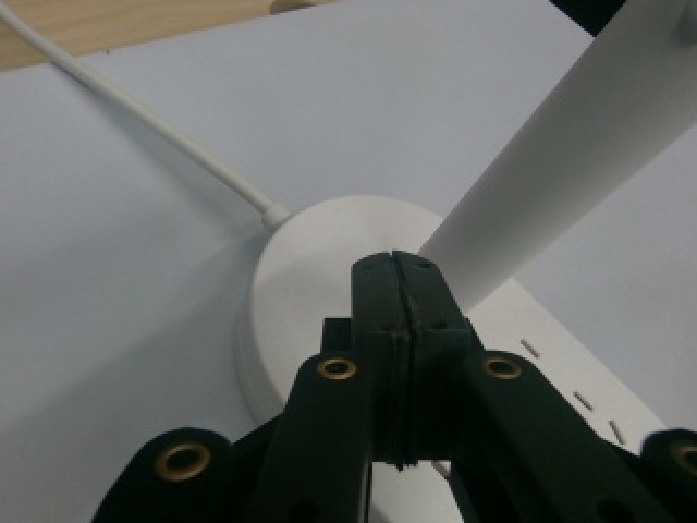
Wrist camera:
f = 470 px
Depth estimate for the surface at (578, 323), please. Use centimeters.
Approximately 22.1 centimeters.
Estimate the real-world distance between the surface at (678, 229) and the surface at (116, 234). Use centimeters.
31.9 centimeters or so.
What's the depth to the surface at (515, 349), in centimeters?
15.9 centimeters or so.
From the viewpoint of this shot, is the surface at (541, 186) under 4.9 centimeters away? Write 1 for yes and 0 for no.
0
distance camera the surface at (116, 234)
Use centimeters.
The camera is 16.3 centimeters from the surface at (116, 234).
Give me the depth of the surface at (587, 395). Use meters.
Looks like 0.159 meters.
